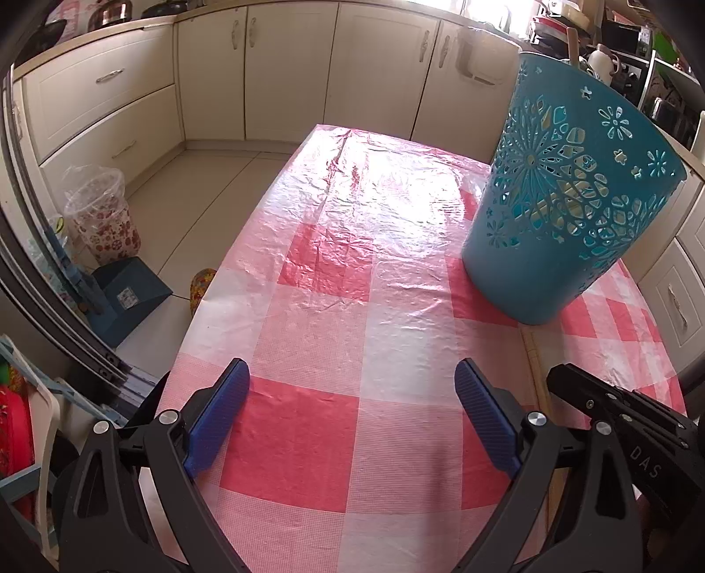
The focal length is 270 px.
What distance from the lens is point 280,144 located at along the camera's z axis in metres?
1.09

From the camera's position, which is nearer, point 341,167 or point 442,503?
point 442,503

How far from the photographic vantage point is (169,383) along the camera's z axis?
0.332 ft

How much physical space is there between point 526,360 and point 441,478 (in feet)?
0.32

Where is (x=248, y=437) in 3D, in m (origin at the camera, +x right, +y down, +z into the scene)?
(-0.044, 0.065, 0.098)

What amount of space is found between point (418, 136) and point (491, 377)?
1.09 m

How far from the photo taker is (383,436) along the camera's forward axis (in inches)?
4.32

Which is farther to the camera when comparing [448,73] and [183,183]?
[183,183]

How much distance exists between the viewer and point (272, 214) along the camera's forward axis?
18.6cm

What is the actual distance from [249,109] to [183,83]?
40.0 centimetres

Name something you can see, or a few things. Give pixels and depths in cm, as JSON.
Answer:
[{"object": "red-and-white checked tablecloth", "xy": [353, 309], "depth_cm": 15.2}, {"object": "teal basket", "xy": [569, 199], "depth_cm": 9.6}]

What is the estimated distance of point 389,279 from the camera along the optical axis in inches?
6.72

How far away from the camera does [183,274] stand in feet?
2.18

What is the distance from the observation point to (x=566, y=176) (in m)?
0.09

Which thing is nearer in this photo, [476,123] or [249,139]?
[476,123]

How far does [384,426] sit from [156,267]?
0.82 meters

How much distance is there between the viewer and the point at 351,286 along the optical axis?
16.2cm

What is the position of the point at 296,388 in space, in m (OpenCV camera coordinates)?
(-0.025, 0.047, 0.118)
